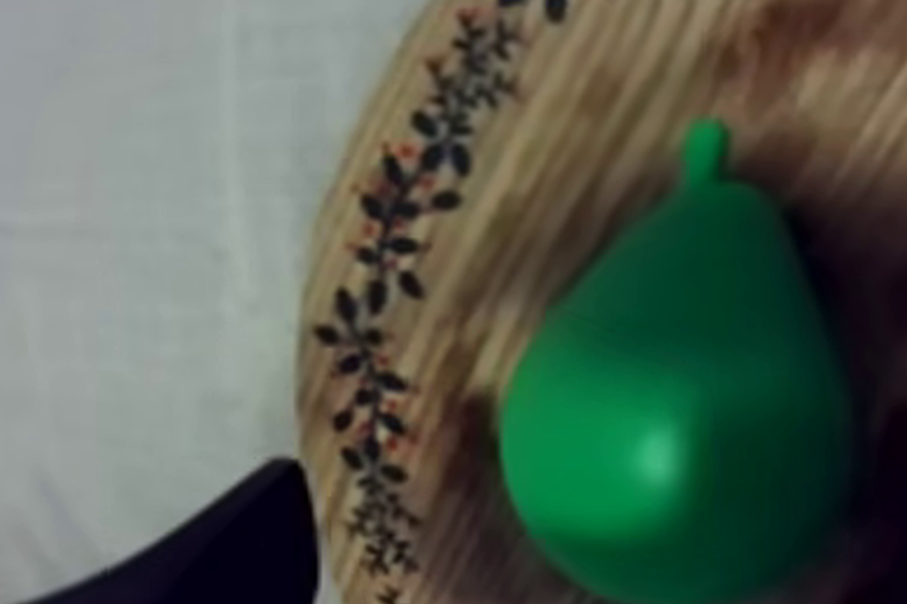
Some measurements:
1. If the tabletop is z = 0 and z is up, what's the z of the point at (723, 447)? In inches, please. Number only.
2.4
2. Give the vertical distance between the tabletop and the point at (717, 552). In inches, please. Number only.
2.3
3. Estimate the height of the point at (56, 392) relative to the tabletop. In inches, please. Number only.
0.0
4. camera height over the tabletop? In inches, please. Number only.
7.9
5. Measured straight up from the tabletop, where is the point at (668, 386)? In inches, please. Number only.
2.4
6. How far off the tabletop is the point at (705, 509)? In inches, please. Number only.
2.4
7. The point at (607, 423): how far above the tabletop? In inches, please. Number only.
2.5
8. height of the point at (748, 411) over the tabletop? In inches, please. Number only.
2.2
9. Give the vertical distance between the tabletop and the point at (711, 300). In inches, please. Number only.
2.0
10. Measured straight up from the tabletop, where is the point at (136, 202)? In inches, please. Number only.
0.0
